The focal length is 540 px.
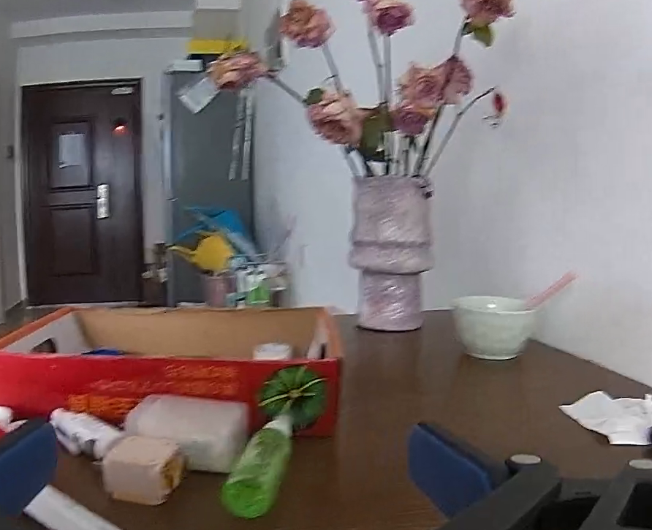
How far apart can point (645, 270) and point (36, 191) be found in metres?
5.04

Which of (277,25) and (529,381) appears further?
(277,25)

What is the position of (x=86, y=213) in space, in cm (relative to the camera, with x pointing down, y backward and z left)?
(-50.0, -471.0, 220.9)

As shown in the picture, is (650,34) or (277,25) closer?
(650,34)

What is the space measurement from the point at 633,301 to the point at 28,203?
5.05 m

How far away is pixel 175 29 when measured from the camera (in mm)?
4527

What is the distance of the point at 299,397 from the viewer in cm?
44.9

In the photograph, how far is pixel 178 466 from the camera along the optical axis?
1.168 feet

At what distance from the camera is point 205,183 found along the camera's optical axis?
3.35 m

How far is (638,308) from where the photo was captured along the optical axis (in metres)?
0.61

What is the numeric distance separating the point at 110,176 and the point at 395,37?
13.401ft

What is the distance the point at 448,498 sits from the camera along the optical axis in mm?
110

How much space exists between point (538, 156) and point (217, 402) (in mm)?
635

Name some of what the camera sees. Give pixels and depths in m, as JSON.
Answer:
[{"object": "beige block", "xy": [142, 468], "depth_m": 0.326}, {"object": "translucent white bottle", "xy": [194, 427], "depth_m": 0.384}, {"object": "green bottle", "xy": [259, 467], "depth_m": 0.340}, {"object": "white tube", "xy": [88, 430], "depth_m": 0.385}, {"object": "red cardboard box", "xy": [161, 383], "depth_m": 0.439}]

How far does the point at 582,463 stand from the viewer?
395 millimetres

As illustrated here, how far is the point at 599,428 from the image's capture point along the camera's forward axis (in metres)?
0.46

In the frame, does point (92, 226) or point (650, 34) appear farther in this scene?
point (92, 226)

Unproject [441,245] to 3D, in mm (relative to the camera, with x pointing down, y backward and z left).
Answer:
(-41, -1134, -246)
